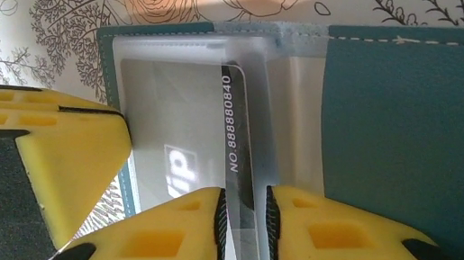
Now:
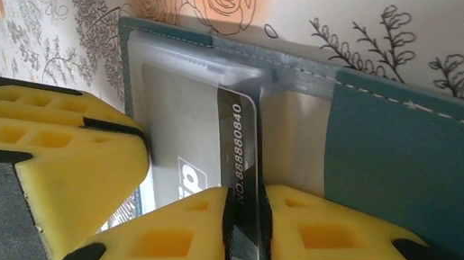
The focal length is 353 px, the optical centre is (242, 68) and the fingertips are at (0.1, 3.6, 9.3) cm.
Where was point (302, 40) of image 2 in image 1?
[361, 15]
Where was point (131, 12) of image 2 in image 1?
out of view
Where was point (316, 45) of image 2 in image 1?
[378, 19]
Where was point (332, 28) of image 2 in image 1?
[398, 1]
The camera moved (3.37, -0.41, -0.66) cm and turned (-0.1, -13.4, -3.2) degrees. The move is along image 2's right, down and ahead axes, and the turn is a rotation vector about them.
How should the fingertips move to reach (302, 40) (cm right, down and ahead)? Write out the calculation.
Match in image 1: (361, 15)
Lens distortion: small
Without the rotation = (361, 15) rotated by (0.1, 13.4, 3.2) degrees = (466, 18)
Parallax in x = 466 - 302 = 164 px
Pixels from centre = 466 - 242 = 224 px
Depth = (focal length · move right - pixels from centre · move ahead) / parallax = (353 · 3.37 - 224 · (-0.66)) / 164 = (1189.61 - (-147.84)) / 164 = 1337.45 / 164 = 8.2 cm
Right of the camera = (x - centre x) · depth / focal length = (302 - 242) · 8.2 / 353 = 1.4 cm
Down from the camera = (y - centre y) · depth / focal length = (40 - 68) · 8.2 / 353 = -0.7 cm
Offset = (right, down, depth) - fingertips = (1.4, -0.7, 8.2) - (0.1, 3.6, 9.3) = (1.3, -4.3, -1.1) cm
Between the fingers? no
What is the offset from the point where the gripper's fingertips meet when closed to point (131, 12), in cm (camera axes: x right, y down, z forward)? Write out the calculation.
Match in image 1: out of view, so can't triangulate
Estimated depth ≈ 14.3 cm
Right of the camera = (x - centre x) · depth / focal length = (131 - 242) · 14.3 / 353 = -4.5 cm
Down from the camera = (y - centre y) · depth / focal length = (12 - 68) · 14.3 / 353 = -2.3 cm
Offset = (right, down, depth) - fingertips = (-4.5, -2.3, 14.3) - (0.1, 3.6, 9.3) = (-4.6, -5.9, 5.0) cm
Between the fingers? no
